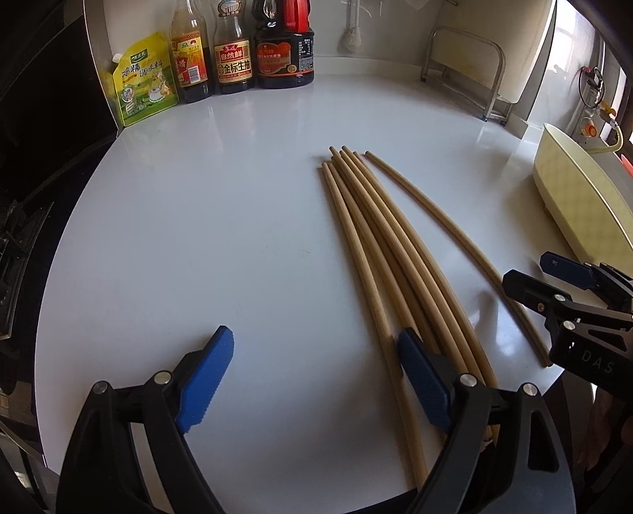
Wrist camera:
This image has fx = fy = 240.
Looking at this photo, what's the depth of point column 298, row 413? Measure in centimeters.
It's 9.9 centimeters away.

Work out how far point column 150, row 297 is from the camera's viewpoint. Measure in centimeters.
Estimated at 12.9 centimeters.

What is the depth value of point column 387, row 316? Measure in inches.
Approximately 4.9 inches.

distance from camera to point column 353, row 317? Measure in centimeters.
Roughly 12.6 centimeters.

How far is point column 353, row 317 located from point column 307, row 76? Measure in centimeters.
Estimated: 39.6 centimeters.

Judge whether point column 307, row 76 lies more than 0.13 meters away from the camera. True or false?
true

